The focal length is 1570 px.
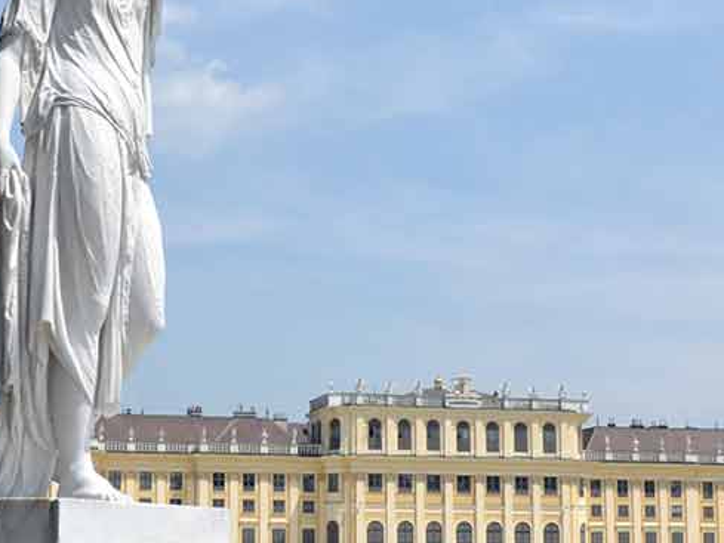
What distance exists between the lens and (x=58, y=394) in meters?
5.14

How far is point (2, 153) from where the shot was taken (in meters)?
5.09

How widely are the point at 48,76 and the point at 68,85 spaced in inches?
3.4

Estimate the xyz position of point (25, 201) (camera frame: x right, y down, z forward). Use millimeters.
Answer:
(-1104, -228, 5099)

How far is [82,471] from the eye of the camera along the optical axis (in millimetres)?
5083

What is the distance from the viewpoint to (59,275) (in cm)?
510

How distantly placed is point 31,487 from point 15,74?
54.0 inches

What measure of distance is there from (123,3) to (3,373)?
4.39 ft

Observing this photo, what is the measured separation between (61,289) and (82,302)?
8 cm

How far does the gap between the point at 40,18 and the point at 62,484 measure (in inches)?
61.7

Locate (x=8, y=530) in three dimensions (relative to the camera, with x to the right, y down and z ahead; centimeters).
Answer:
(-109, 80, 482)

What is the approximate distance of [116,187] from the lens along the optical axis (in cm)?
518

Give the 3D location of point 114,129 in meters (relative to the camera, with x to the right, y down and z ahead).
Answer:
(-0.83, -0.48, 5.23)

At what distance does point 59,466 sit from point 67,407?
0.64ft

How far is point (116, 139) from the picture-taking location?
5223mm

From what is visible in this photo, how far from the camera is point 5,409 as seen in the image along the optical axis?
201 inches

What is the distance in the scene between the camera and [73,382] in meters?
5.11

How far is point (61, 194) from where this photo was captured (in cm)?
512
